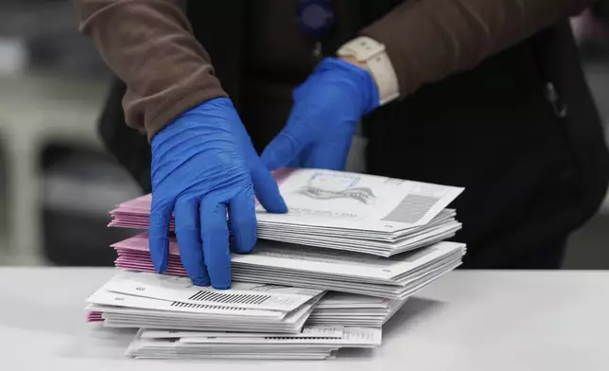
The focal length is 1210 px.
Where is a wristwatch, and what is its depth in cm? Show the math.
Position in the image: (374, 64)
Endpoints: (355, 38), (398, 96)
Size in pixels = √((398 − 355)² + (96 − 38)²) = 72 px
True size ≈ 7.3 cm
Distance from the camera = focal length × true size / size in pixels = 1210 × 7.3 / 72 = 122.7 cm
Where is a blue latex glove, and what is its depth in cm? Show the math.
Position in the image: (208, 191)
Endpoints: (204, 284), (212, 100)
Size in pixels = √((212 − 204)² + (284 − 100)²) = 184 px
True size ≈ 15.2 cm
Distance from the camera = focal length × true size / size in pixels = 1210 × 15.2 / 184 = 100.0 cm
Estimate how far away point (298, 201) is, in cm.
107.1
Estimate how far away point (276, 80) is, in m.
1.420
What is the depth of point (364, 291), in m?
0.945
